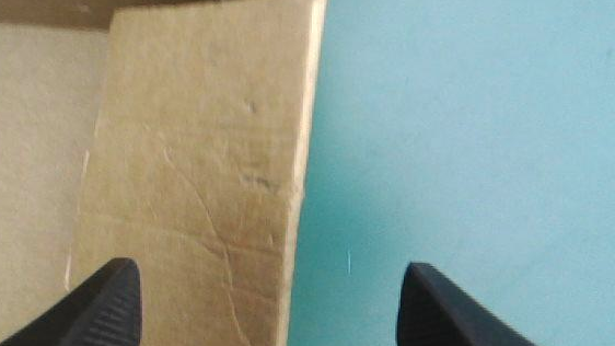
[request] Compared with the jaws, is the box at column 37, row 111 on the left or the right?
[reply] Left.
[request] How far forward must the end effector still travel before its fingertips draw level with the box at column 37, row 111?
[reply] About 0.155 metres.
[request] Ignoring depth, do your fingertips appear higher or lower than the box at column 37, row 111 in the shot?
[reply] Lower.
